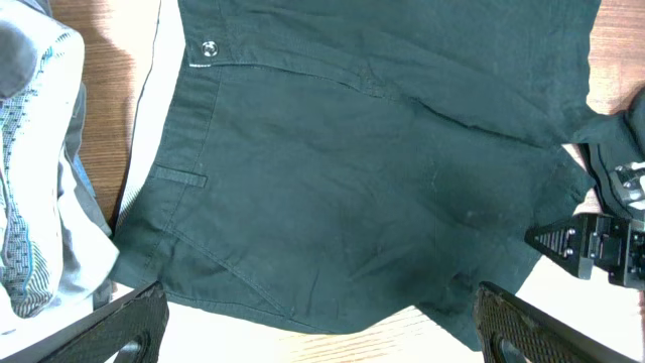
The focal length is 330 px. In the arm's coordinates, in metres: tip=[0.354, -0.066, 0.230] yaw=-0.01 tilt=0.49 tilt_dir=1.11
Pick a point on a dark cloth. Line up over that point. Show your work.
Dark cloth: pixel (364, 165)
Going straight down, the gripper lands at: (267, 211)
Offset right in the picture ≈ 0.103 m
Offset up in the picture ≈ 0.048 m
Picture right, in the arm's axes = (cos(yaw), sin(yaw)) = (cos(-0.01), sin(-0.01)) = (1.000, -0.010)
Picture up, in the arm's axes = (-sin(yaw), cos(yaw)) = (0.010, 1.000)
Move = offset right · picture right + offset up · picture up = 0.103 · (1.000, -0.010) + 0.048 · (0.010, 1.000) = (0.103, 0.047) m
Target = tip + move = (0.354, -0.066) + (0.103, 0.047) = (0.457, -0.019) m
Distance to move = √(0.103² + 0.047²) = 0.113 m
Lined up before moving (within 0.02 m)? 0.113 ≥ 0.02, so no
